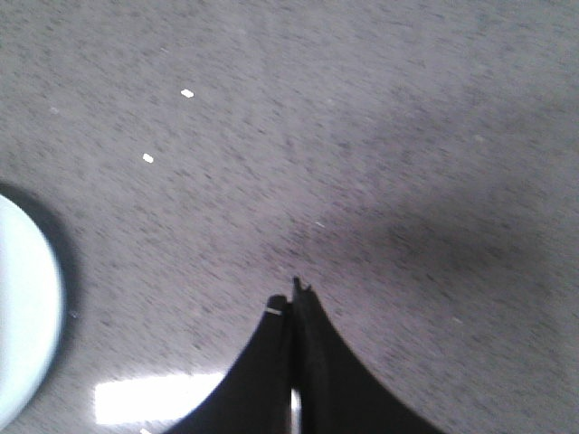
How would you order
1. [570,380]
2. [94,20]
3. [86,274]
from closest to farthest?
[570,380], [86,274], [94,20]

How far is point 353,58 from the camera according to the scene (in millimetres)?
325

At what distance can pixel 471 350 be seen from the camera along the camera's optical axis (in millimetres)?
285

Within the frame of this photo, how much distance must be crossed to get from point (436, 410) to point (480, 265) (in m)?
0.10

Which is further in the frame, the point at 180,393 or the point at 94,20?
the point at 94,20

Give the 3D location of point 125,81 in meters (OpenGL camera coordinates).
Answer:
(-0.121, 0.093, -0.336)

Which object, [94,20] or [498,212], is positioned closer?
[498,212]

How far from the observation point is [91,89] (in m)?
0.34

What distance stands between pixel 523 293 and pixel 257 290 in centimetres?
17.2

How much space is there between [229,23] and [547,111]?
0.772 ft

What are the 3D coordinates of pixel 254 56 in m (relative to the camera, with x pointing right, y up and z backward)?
(-0.024, 0.111, -0.332)

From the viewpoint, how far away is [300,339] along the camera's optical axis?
9.2 cm

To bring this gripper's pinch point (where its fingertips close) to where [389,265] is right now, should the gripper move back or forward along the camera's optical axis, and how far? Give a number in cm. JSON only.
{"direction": "forward", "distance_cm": 18.2}

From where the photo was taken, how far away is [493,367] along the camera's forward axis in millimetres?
282

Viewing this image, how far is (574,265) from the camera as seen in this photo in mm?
289

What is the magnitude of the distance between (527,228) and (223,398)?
0.923ft

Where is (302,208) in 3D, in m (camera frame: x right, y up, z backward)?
(0.011, -0.001, -0.309)

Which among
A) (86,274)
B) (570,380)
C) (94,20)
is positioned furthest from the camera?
(94,20)

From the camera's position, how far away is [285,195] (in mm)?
311

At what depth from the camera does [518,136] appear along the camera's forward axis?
0.31 meters

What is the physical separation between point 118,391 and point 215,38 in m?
0.26

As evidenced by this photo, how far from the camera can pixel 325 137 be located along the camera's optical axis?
1.039 ft

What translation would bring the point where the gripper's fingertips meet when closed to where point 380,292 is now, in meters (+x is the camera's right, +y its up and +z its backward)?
(0.059, -0.025, -0.179)

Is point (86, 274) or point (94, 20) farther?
point (94, 20)

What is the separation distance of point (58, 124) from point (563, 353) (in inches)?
14.91

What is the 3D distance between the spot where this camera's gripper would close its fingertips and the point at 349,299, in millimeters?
186

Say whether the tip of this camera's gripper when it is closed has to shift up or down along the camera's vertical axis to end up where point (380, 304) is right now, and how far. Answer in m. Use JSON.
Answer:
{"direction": "down", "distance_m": 0.032}
